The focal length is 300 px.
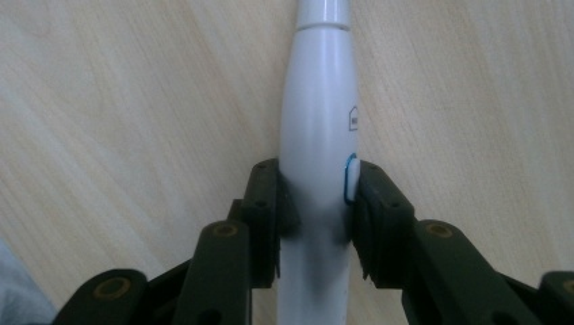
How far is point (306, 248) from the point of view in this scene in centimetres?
8.4

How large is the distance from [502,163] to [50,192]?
176 mm

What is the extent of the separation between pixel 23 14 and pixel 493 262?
0.199 m

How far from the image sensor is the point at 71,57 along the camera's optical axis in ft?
0.338

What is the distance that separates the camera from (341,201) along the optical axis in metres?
0.082

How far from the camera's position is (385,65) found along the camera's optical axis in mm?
103

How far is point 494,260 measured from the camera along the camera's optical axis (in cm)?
12.1

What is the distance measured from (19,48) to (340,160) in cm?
11.7

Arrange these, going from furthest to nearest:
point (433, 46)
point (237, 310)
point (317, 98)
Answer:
point (433, 46) > point (317, 98) > point (237, 310)

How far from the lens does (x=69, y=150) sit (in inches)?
4.38

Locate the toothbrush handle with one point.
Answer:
(316, 156)

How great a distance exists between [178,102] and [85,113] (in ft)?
0.114

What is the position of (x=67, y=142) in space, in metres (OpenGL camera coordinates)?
(-0.083, 0.007, -0.110)

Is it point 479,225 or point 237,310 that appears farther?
point 479,225

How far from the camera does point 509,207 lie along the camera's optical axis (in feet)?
0.379

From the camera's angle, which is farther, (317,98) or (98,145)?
(98,145)

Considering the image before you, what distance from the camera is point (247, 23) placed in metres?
0.100

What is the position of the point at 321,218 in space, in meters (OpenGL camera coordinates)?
(0.010, -0.016, -0.082)
